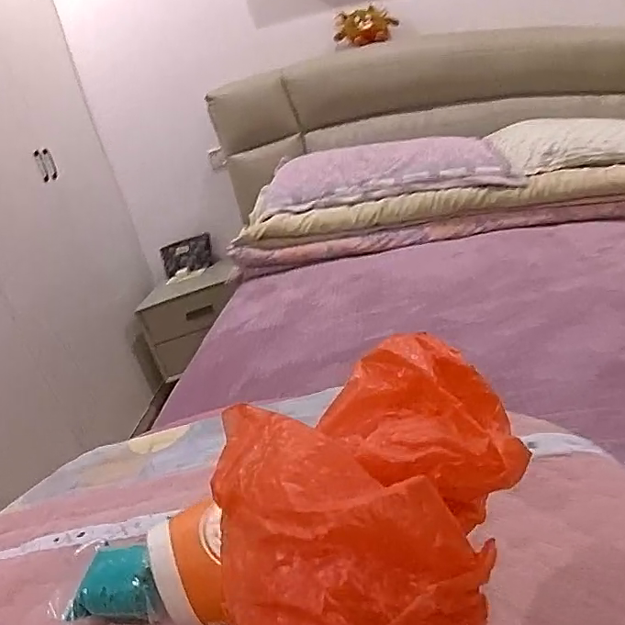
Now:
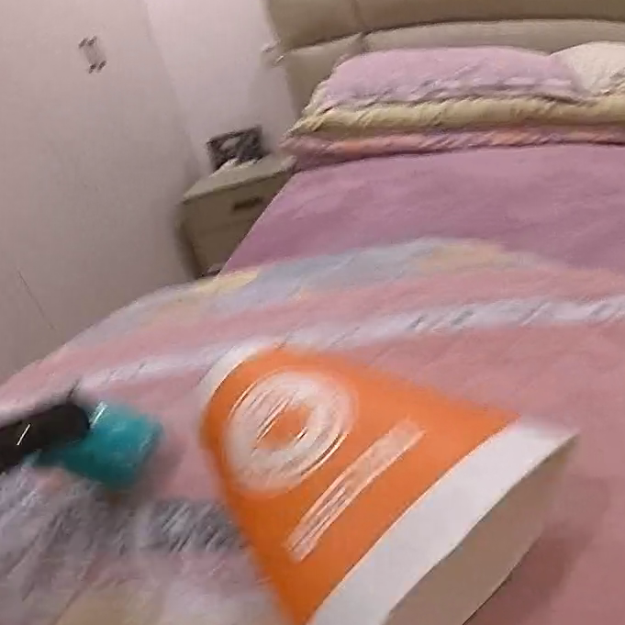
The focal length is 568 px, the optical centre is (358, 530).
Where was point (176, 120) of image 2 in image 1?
[129, 229]
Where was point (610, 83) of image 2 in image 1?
[540, 163]
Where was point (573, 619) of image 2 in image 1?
out of view
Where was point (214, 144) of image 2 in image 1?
[166, 252]
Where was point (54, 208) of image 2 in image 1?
[13, 326]
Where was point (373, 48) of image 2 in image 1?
[312, 147]
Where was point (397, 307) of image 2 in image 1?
hidden
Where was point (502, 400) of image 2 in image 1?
hidden
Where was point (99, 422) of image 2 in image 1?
moved
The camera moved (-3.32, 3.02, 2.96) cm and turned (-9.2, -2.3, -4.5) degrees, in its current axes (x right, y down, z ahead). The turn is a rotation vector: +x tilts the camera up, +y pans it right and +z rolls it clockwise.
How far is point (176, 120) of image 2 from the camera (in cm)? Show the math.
Match in image 1: (129, 229)
Lens distortion: too large to triangulate
Estimated depth ~ 177.2 cm
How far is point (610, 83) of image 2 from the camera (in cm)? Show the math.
Match in image 1: (540, 163)
Lens distortion: too large to triangulate
Estimated depth ~ 102.4 cm
